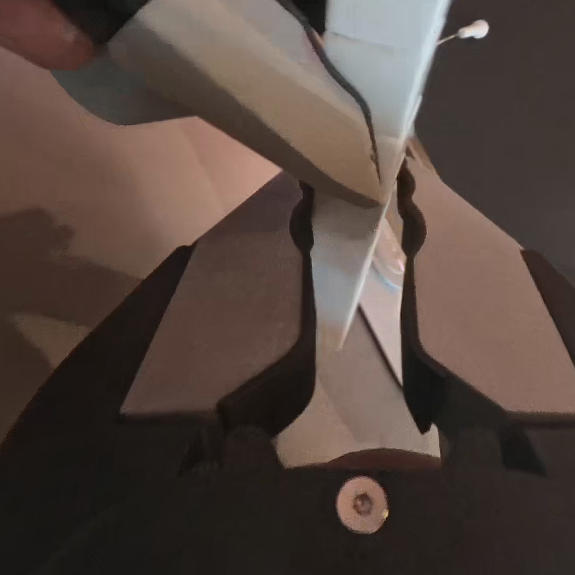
In this image, the depth of the spot at x=90, y=203 is roughly 20 centimetres.
The camera depth at the spot at x=278, y=120 is 8 centimetres.
The distance between the lens and the spot at x=498, y=166 is 24 centimetres.
Looking through the camera, the spot at x=233, y=389 is about 7 centimetres away.
The spot at x=278, y=120 lies at a distance from the spot at x=90, y=203 of about 14 centimetres.
The spot at x=277, y=383 sits 7 centimetres from the camera.
The spot at x=416, y=320 appears at a camera distance of 8 centimetres.
